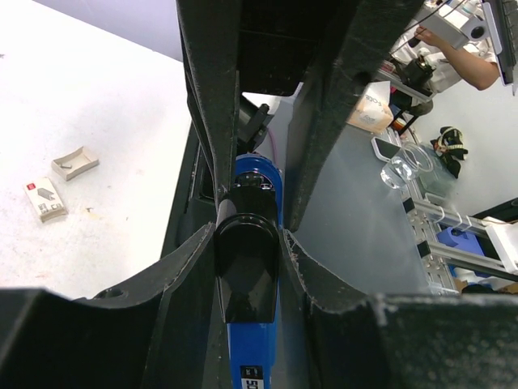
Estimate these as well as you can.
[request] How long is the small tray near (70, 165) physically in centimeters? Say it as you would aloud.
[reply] six centimetres
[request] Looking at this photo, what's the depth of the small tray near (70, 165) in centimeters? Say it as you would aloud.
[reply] forty-five centimetres
